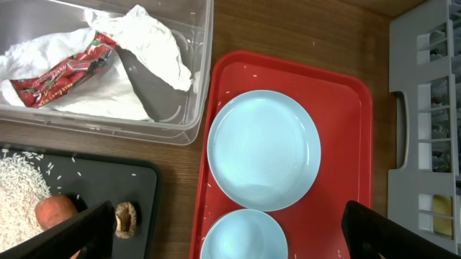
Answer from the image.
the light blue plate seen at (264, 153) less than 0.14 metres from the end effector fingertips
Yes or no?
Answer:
No
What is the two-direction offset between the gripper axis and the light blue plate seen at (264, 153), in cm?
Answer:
Right by 5.4 centimetres / down by 12.5 centimetres
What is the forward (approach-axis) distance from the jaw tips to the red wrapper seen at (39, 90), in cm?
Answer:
Approx. 19.9 centimetres
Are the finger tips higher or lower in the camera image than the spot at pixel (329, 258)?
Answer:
Higher
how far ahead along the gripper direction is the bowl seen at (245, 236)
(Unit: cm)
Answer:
Approx. 16.8 centimetres
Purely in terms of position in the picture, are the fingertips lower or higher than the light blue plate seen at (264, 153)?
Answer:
Lower
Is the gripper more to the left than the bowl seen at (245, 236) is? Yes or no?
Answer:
Yes
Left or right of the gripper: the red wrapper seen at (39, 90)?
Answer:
Left
